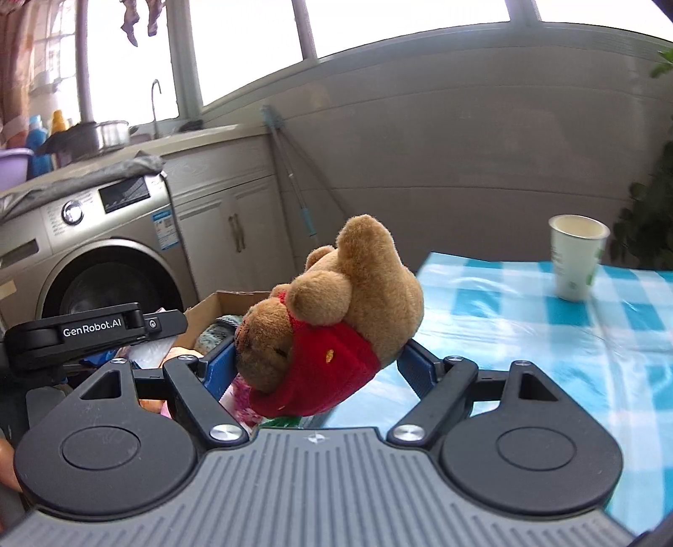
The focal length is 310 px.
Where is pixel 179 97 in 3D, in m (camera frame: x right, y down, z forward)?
(-0.729, -0.873, 1.344)

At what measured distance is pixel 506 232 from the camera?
774 mm

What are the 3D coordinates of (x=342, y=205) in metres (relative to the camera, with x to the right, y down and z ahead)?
(0.077, -0.209, 1.077)

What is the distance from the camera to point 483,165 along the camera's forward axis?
2.445 ft

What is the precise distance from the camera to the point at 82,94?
926 mm

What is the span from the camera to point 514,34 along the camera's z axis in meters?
0.53

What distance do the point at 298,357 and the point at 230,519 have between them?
7.1 cm

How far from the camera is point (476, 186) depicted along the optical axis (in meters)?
0.78

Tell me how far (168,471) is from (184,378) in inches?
1.51

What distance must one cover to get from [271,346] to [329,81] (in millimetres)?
1028

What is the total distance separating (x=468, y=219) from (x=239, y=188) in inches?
30.42

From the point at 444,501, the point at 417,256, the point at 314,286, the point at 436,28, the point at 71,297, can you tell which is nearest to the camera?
the point at 444,501

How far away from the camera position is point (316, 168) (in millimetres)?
1083

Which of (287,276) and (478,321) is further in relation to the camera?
(287,276)

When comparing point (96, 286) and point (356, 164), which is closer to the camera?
point (96, 286)

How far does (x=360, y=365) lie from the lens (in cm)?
10.5

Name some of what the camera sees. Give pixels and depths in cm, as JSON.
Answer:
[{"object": "teddy bear", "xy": [336, 311], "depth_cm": 10.0}]

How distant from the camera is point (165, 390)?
0.08 metres
